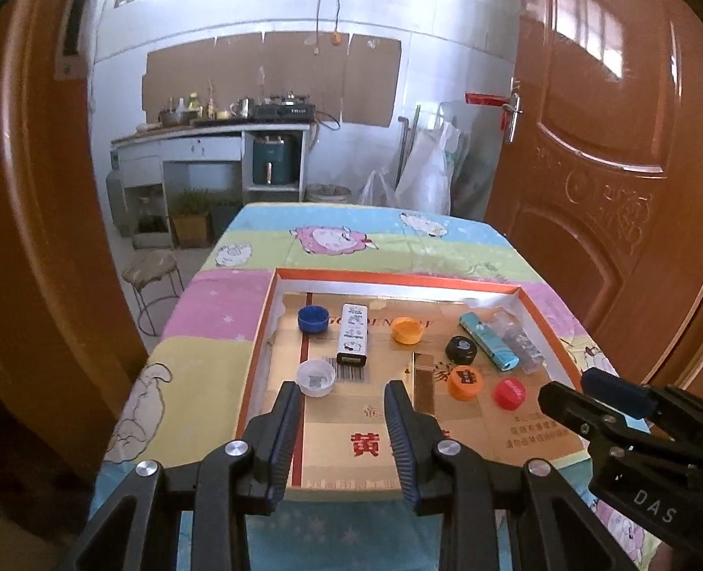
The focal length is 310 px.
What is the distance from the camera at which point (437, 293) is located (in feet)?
1.138

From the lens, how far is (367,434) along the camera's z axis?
202 mm

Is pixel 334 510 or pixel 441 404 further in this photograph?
pixel 441 404

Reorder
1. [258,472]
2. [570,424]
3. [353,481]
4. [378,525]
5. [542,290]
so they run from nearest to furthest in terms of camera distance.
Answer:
[258,472]
[570,424]
[378,525]
[353,481]
[542,290]

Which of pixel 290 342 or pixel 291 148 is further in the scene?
pixel 291 148

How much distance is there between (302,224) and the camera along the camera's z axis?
514mm

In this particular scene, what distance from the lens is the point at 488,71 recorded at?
5.376 ft

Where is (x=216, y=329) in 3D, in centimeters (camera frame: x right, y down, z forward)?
(-13.2, 4.1, 27.6)

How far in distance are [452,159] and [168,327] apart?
144.2 centimetres

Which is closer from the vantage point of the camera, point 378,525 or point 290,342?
point 378,525

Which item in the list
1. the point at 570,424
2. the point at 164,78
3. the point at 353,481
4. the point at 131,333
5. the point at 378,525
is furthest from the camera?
the point at 164,78

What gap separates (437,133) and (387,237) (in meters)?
1.131

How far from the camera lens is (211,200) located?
174.3 centimetres

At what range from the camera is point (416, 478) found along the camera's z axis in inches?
2.63

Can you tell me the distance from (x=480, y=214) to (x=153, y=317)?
168.9cm

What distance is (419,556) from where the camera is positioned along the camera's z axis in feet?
0.420

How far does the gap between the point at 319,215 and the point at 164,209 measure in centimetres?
159.8

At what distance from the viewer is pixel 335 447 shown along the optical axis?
0.191 m

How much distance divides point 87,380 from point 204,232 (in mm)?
1736

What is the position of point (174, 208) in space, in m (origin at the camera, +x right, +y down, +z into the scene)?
(-1.097, -0.506, 1.641)

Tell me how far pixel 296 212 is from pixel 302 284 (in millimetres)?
277

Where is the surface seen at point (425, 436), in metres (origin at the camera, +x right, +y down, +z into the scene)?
(0.022, 0.045, 0.082)

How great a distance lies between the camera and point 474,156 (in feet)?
4.864
